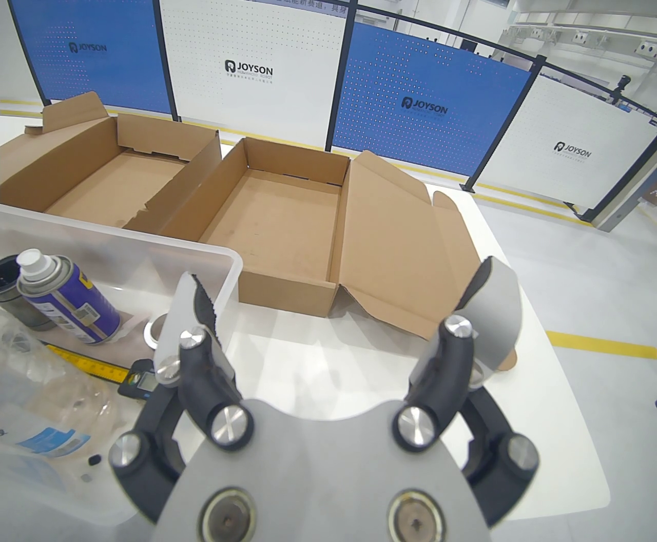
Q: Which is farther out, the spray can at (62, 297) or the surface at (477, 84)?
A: the surface at (477, 84)
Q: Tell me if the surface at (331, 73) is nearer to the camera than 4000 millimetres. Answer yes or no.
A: yes
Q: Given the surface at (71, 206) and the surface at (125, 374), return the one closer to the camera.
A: the surface at (125, 374)
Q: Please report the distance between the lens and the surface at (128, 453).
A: around 57 millimetres
